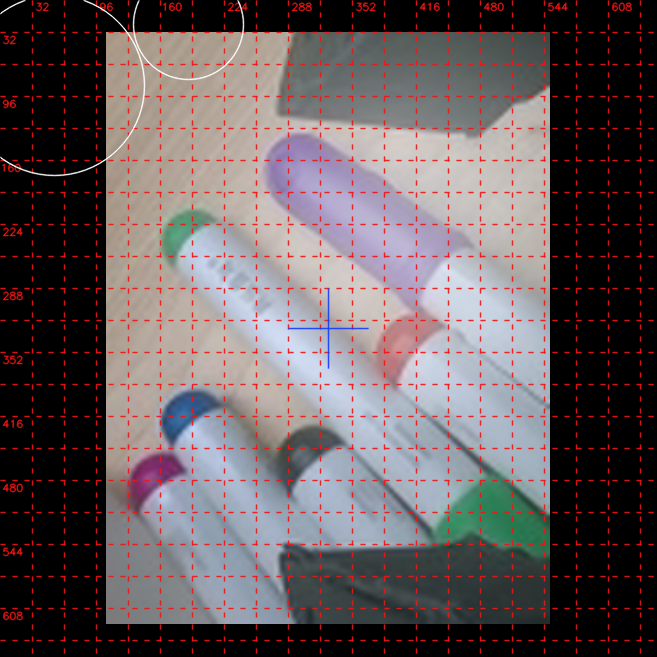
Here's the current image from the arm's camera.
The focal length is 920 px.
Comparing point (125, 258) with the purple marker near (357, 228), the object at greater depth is point (125, 258).
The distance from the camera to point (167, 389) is 0.210 m.
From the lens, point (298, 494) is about 0.178 m away.
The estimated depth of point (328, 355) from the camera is 0.181 m.
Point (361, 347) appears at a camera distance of 0.193 m.
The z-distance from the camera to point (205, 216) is 0.202 m.
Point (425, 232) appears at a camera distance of 0.176 m.
